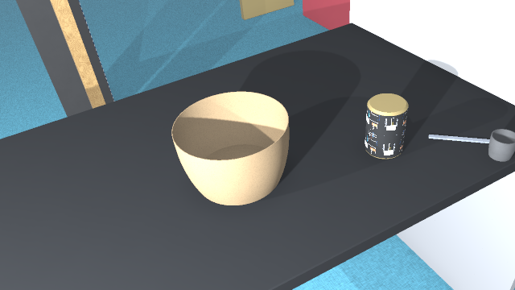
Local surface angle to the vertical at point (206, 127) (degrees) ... 9
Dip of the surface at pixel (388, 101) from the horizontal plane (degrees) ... 0
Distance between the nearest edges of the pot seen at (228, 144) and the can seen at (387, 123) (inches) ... 6
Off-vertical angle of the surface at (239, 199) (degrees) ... 18
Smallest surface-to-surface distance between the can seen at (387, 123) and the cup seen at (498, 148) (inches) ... 6
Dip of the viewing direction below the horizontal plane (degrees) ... 38
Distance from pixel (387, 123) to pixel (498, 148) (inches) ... 8
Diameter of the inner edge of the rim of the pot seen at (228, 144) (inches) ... 8
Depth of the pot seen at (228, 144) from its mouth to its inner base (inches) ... 5
